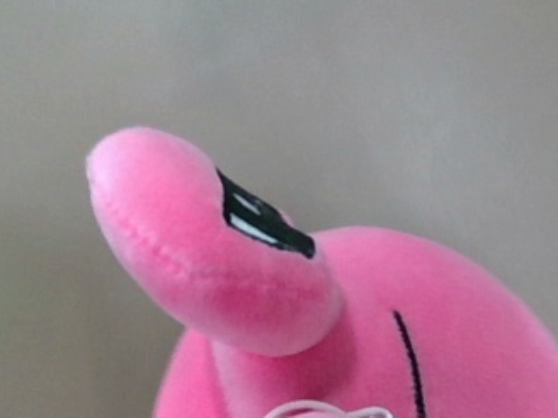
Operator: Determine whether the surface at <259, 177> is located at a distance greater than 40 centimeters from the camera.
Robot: Yep.
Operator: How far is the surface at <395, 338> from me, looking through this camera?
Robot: It's about 16.2 centimeters away.
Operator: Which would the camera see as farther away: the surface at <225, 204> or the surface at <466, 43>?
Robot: The surface at <466, 43>.
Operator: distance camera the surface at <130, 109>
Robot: Depth: 75.5 centimeters.
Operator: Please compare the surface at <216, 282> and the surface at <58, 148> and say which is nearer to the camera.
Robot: The surface at <216, 282> is closer to the camera.
